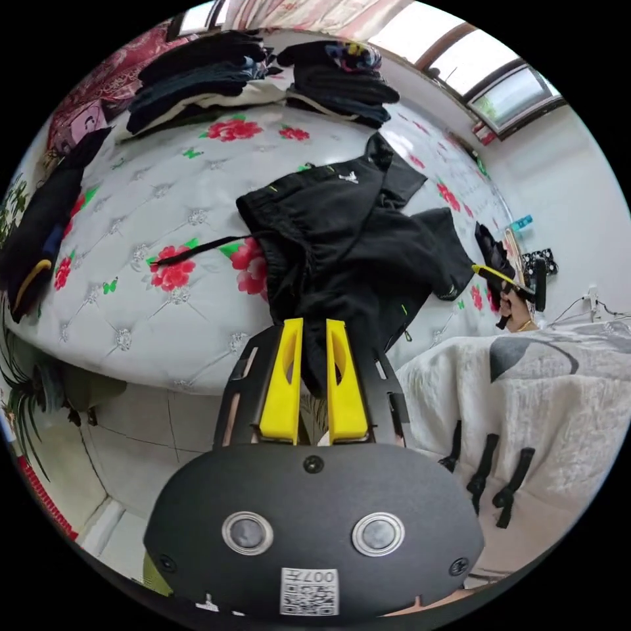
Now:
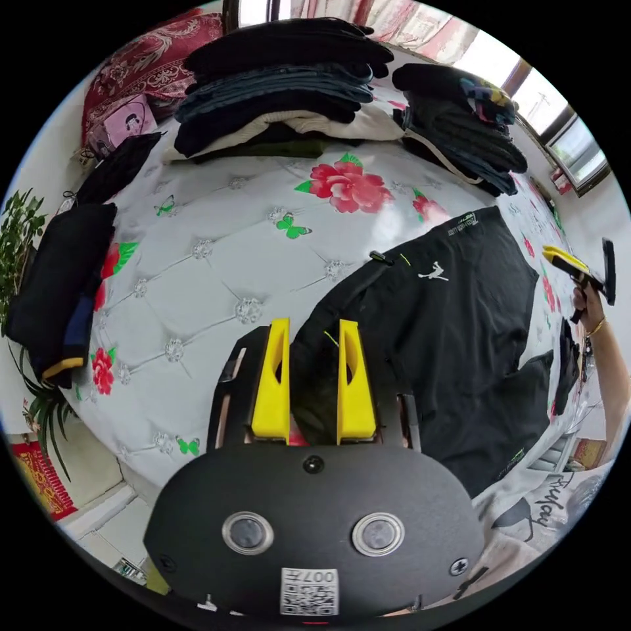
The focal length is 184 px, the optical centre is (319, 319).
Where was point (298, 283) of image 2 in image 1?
[192, 176]
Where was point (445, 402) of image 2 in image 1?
[299, 224]
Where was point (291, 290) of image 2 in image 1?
[187, 179]
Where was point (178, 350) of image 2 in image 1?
[118, 226]
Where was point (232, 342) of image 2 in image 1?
[150, 211]
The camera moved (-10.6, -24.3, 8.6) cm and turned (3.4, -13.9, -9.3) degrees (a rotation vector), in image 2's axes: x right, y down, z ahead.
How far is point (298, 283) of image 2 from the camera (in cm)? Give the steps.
In image 1: (192, 176)
Lens distortion: too large to triangulate
Estimated depth ≈ 21.0 cm
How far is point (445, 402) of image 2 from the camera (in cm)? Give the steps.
In image 1: (299, 224)
Lens distortion: too large to triangulate
Estimated depth ≈ 19.3 cm
